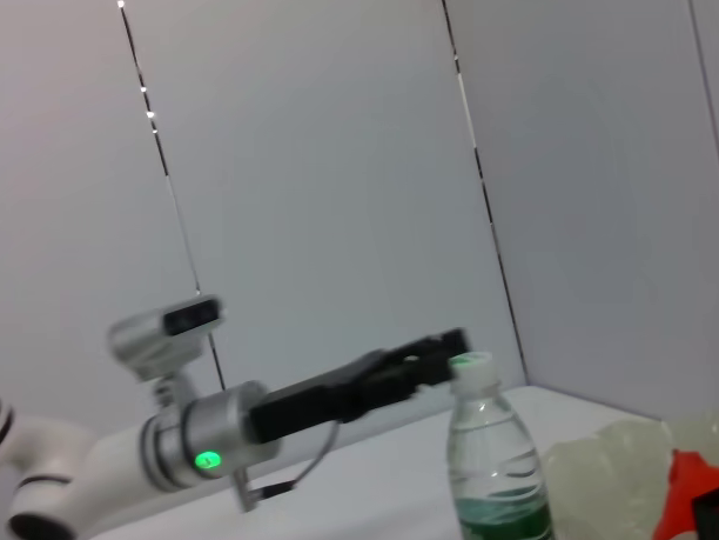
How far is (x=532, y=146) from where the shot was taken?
2.765 feet

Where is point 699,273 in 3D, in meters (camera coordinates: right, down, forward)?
(0.308, 0.003, 0.646)

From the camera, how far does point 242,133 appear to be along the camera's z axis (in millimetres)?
878

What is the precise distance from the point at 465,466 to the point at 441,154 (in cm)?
58.3

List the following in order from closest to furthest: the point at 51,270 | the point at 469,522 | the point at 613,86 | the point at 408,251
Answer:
the point at 469,522 < the point at 613,86 < the point at 51,270 < the point at 408,251

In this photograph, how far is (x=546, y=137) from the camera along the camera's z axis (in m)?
0.81

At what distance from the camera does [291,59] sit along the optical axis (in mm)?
894

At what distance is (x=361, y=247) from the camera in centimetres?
92.3

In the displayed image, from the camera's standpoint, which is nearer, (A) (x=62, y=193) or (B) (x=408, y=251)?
(A) (x=62, y=193)

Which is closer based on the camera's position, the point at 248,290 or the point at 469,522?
the point at 469,522

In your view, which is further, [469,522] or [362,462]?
[362,462]

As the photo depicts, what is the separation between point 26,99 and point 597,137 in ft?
2.05

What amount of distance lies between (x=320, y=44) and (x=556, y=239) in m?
0.38

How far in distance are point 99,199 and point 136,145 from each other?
7.7 centimetres

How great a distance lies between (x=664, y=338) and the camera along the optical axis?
0.71 meters

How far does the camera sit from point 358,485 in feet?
2.53

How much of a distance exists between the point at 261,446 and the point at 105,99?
0.51 meters

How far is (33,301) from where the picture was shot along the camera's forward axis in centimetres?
81.5

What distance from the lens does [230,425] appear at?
0.50 metres

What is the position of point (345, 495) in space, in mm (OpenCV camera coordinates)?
(-14, 237, 748)

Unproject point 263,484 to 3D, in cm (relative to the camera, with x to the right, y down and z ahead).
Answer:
(-11.4, 25.6, 85.6)

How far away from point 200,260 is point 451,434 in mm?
496

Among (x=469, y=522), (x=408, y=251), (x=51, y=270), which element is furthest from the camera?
(x=408, y=251)
